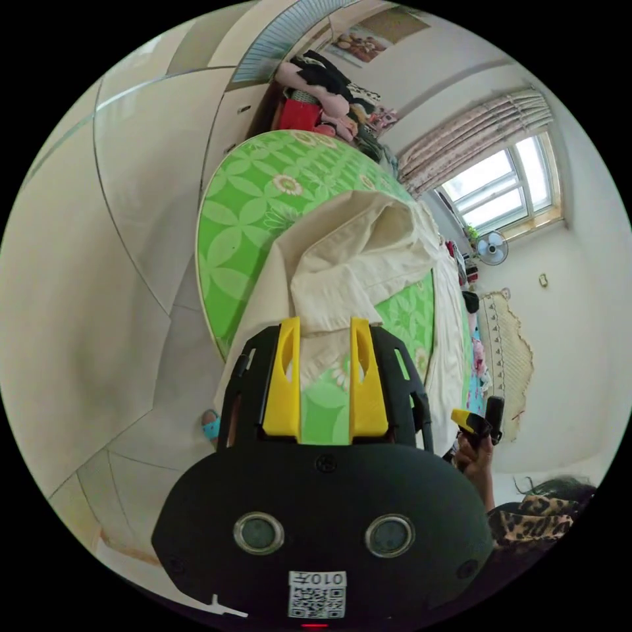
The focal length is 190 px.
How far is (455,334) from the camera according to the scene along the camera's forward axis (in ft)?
1.98

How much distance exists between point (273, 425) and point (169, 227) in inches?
31.42

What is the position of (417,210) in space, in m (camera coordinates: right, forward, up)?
(0.491, 0.736, 0.549)

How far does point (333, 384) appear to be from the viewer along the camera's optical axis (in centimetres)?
26.2

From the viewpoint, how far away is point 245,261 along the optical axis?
0.23 m

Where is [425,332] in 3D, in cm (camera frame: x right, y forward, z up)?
(28.8, 44.6, -2.7)

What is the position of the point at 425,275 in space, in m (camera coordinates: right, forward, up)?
(0.348, 0.529, 0.152)

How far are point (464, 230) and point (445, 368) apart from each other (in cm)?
316.3

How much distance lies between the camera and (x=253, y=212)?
0.25m

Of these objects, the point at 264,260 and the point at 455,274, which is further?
the point at 455,274

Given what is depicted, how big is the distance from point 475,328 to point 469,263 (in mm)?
1281

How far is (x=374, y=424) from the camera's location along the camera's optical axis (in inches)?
2.47

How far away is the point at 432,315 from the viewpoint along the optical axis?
49.9 centimetres

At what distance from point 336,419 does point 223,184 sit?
16.30 inches

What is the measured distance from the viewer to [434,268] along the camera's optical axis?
607 millimetres

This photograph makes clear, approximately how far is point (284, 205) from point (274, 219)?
0.05 metres

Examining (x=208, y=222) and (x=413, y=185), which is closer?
(x=208, y=222)

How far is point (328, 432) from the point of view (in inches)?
9.56

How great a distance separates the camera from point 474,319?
2.04 meters

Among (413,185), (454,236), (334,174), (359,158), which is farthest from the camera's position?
(454,236)

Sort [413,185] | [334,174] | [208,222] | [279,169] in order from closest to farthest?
1. [208,222]
2. [279,169]
3. [334,174]
4. [413,185]

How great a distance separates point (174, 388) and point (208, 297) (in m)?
0.90
